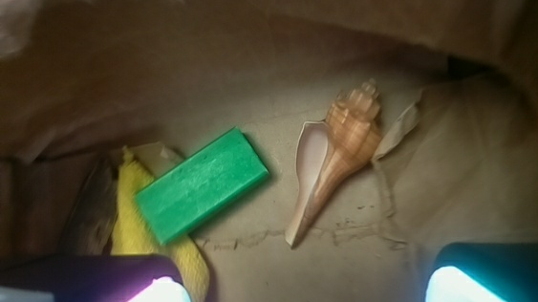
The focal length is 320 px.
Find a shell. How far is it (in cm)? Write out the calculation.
Pixel: (336, 146)
Opposite edges: (300, 136), (346, 177)
Size in pixels = sqrt((346 - 300)**2 + (177 - 136)**2) = 62 px
Real size ~ 2.8 cm
Distance from the camera = focal length * real size / size in pixels = 320 * 2.8 / 62 = 14.5 cm
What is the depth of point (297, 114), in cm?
16.4
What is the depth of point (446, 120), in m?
0.145
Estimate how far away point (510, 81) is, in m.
0.129
